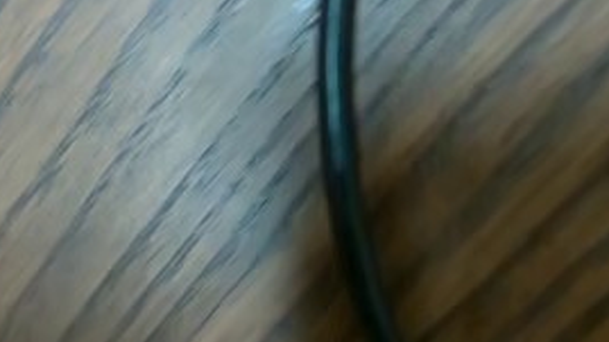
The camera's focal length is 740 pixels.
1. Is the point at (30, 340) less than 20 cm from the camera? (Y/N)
Y
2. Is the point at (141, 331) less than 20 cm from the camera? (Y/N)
Y
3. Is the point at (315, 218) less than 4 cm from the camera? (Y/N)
N
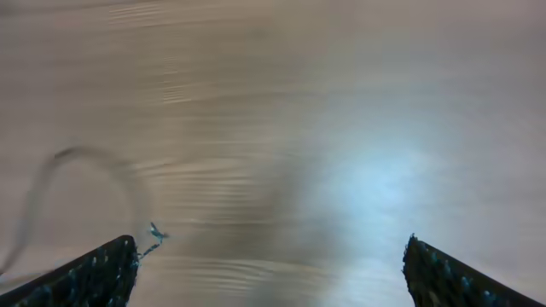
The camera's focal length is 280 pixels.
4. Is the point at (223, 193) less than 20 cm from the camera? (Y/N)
N
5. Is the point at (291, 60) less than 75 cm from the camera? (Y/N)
Y
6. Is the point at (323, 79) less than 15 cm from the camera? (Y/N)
N
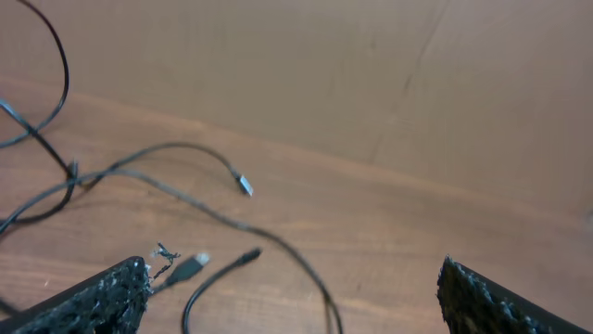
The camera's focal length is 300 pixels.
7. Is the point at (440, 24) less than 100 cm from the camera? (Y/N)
Y
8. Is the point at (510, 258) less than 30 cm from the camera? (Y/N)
N
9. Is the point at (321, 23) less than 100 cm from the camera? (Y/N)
Y
